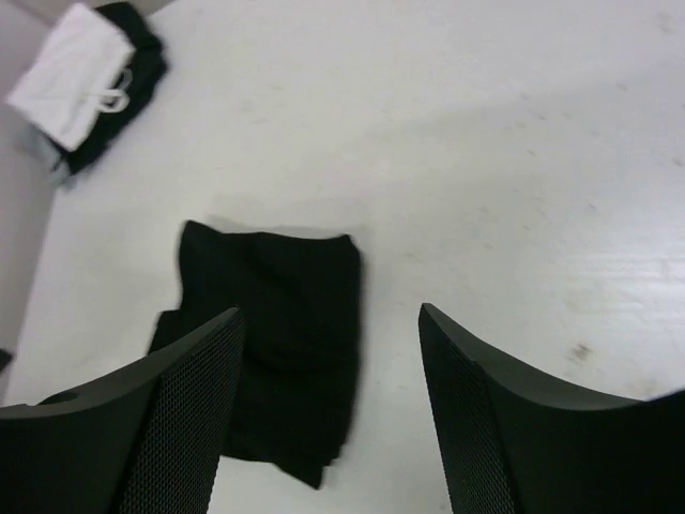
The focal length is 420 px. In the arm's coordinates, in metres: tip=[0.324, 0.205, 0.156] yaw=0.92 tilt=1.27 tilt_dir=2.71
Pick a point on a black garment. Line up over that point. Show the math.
Black garment: at (295, 288)
Where the gripper would land: (462, 350)
Gap right in the picture ≈ -0.116 m
Gap up in the picture ≈ 0.052 m
Picture right, in the arm's axes = (cos(yaw), sin(yaw)) = (cos(0.92), sin(0.92)) = (0.606, 0.796)
Picture up, in the arm's axes = (-sin(yaw), cos(yaw)) = (-0.796, 0.606)
Move = gap right × picture right + gap up × picture up = -0.116 × (0.606, 0.796) + 0.052 × (-0.796, 0.606) = (-0.112, -0.061) m
New position = tip + move = (0.324, 0.205) + (-0.112, -0.061) = (0.212, 0.144) m
Length of the move = √((-0.112)² + (-0.061)²) = 0.128 m
Lined up to begin with (within 0.02 m)? 0.128 ≥ 0.02, so no
